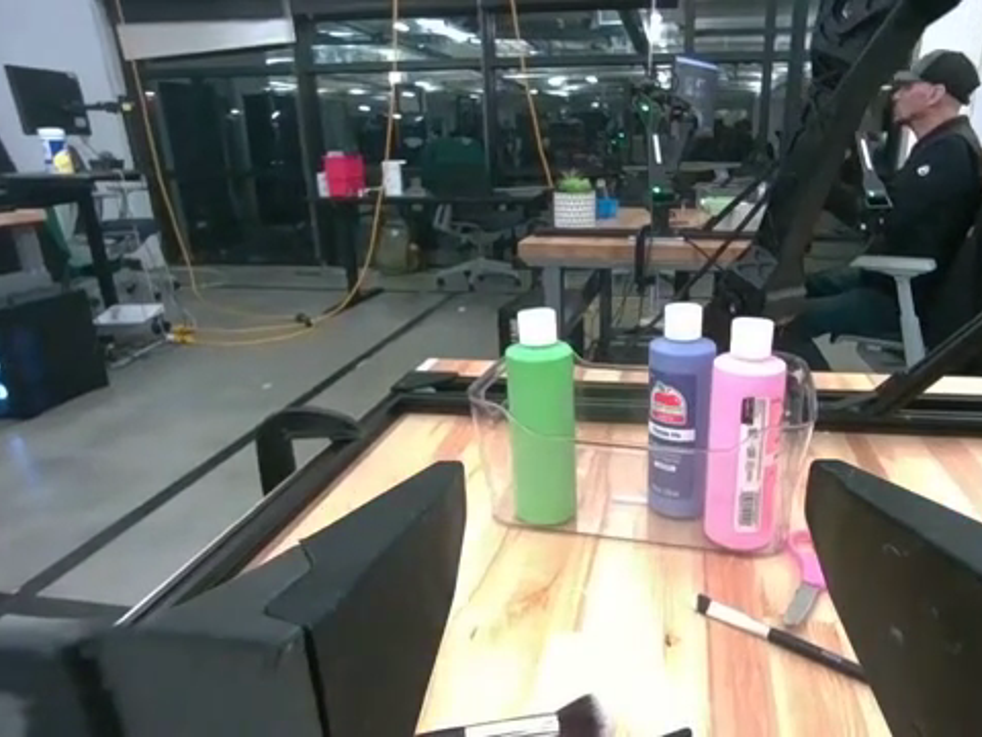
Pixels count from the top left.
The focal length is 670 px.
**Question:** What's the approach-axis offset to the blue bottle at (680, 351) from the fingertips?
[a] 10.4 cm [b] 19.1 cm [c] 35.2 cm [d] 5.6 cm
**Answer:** [c]

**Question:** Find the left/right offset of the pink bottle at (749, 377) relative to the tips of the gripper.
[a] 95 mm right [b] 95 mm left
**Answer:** [a]

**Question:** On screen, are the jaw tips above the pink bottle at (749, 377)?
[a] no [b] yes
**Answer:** [a]

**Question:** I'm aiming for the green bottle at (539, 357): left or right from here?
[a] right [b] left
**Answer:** [b]

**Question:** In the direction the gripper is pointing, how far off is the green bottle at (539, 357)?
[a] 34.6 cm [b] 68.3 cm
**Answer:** [a]

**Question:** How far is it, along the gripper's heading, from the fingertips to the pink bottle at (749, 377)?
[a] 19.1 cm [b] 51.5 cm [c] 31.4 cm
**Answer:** [c]

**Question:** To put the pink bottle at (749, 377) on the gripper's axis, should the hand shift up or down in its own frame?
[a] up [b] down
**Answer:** [b]

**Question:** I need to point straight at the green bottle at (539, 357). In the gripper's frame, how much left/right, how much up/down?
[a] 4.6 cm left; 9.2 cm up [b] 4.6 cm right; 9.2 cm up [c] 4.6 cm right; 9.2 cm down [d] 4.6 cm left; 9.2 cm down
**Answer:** [d]

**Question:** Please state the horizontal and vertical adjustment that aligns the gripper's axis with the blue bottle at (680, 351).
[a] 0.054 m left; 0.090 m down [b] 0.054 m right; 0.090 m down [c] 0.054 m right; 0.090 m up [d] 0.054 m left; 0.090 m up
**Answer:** [b]

